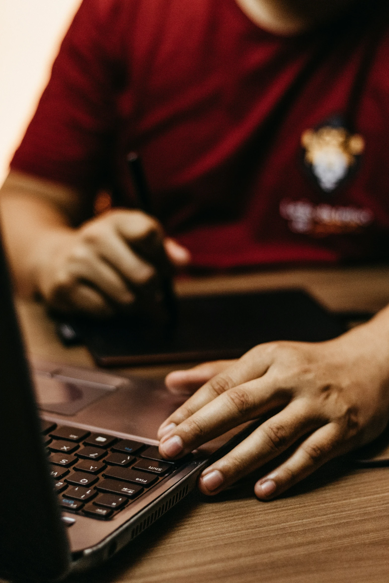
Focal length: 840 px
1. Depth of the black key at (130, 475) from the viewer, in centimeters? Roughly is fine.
48 cm.
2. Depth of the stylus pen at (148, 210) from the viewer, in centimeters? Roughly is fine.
78 cm.
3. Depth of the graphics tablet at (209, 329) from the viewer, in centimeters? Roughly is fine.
70 cm.
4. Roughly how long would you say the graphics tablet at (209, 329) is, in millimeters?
229 mm.
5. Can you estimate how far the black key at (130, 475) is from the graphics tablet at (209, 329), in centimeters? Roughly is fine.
25 cm.
